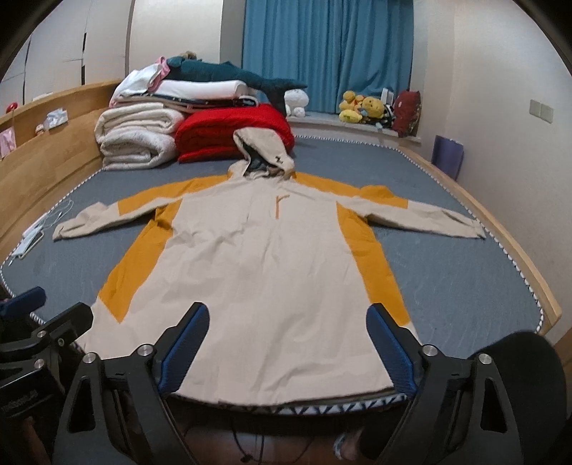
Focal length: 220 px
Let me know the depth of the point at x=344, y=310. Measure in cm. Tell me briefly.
35.0 cm or so.
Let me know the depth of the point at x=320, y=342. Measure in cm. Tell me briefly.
30.1 cm or so.
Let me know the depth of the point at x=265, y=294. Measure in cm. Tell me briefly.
37.0 cm or so.
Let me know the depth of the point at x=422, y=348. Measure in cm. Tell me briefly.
6.8 cm or so.
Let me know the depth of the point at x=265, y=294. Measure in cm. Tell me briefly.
36.9 cm or so.
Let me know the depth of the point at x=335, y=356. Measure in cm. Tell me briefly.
28.2 cm or so.
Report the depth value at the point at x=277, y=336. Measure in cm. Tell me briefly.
The camera is 30.6 cm from the point at x=277, y=336.
